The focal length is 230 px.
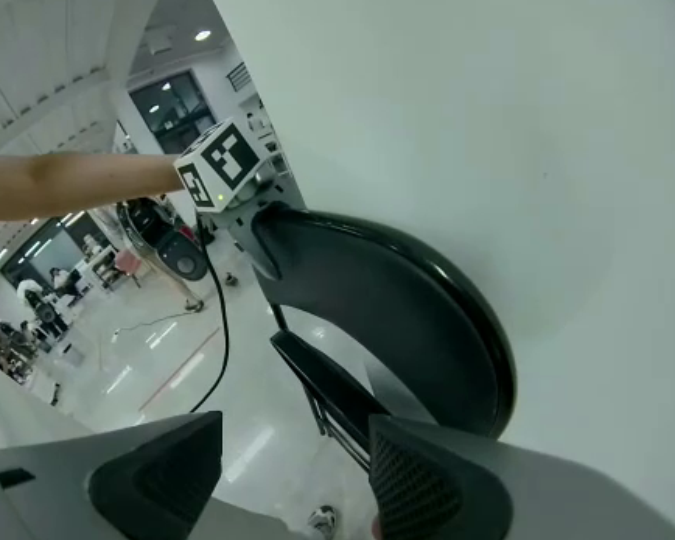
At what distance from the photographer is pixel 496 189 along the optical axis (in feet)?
0.427

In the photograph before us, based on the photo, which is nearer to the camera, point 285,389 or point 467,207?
point 467,207

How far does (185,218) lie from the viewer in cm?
309.1

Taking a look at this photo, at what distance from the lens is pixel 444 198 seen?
15.6cm

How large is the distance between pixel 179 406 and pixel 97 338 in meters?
2.466

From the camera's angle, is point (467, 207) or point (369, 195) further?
point (369, 195)

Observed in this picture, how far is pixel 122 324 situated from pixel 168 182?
3281 millimetres

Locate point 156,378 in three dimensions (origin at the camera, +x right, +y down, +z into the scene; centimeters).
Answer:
(-142.0, 85.0, 137.8)

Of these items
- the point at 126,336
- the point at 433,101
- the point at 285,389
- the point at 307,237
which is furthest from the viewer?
the point at 126,336

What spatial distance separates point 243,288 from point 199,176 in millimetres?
1985

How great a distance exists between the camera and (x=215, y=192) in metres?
0.219

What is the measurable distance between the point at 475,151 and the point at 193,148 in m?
0.247

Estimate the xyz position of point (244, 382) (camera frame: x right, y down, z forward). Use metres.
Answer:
(-0.547, 0.677, 1.231)

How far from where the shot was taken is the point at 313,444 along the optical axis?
2.905 feet

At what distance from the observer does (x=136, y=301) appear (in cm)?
257.8

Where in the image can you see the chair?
(416,310)

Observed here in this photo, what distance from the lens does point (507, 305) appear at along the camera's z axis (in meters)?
0.171

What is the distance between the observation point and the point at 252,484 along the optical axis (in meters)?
0.756
